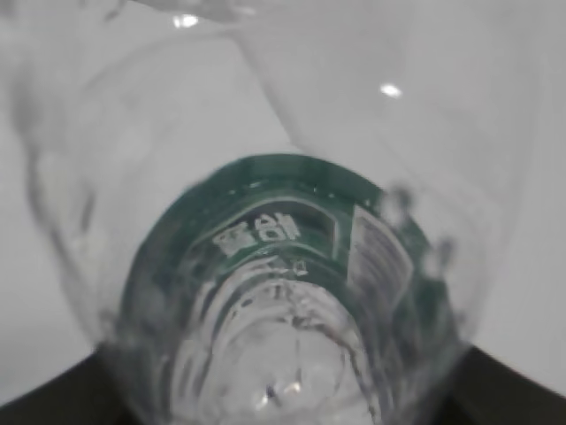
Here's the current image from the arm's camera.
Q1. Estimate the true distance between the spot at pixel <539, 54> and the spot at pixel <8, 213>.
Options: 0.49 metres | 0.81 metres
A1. 0.49 metres

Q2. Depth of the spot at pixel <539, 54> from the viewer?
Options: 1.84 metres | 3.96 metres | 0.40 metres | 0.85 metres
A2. 0.40 metres

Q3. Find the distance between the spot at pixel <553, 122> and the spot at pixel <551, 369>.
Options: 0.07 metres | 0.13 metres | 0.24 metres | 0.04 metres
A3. 0.24 metres

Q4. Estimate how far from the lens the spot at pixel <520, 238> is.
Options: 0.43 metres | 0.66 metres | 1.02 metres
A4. 0.43 metres

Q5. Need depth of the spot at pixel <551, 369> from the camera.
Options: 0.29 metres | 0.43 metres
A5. 0.43 metres

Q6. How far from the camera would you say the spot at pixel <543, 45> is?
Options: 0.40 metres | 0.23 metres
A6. 0.40 metres

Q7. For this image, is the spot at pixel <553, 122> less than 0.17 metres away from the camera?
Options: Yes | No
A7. No

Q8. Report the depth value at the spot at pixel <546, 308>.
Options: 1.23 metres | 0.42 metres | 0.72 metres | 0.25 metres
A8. 0.42 metres

